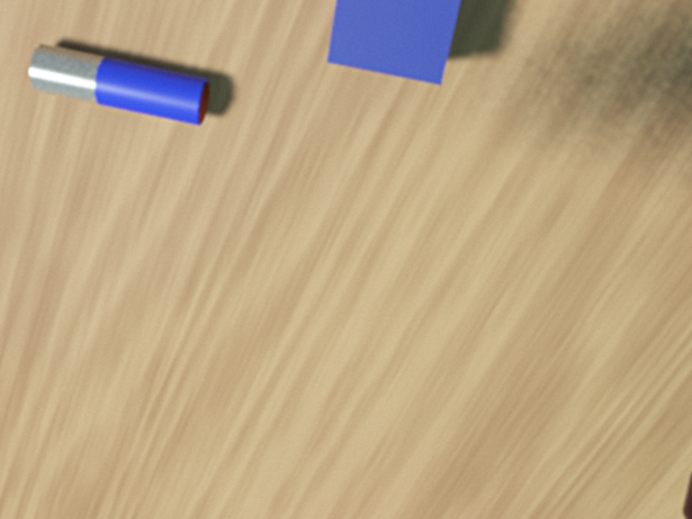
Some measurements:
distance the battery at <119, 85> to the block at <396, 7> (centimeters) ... 8.7
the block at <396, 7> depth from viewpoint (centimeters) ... 19.1
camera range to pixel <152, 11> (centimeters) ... 22.6
